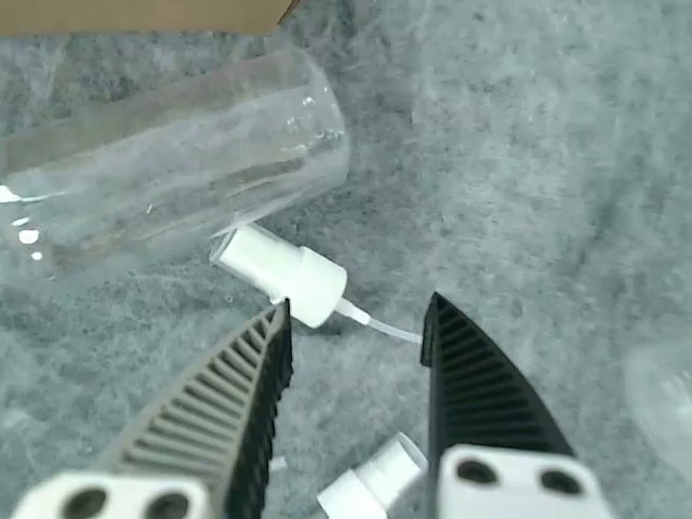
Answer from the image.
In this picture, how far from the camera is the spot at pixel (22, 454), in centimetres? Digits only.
15

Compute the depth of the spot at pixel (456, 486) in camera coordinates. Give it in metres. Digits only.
0.08

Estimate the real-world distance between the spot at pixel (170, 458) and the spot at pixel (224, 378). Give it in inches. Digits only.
1

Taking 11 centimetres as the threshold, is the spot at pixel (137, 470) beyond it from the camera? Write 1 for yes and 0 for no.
0

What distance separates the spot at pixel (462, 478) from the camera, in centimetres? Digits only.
8

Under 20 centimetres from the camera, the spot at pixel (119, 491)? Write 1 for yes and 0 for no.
1

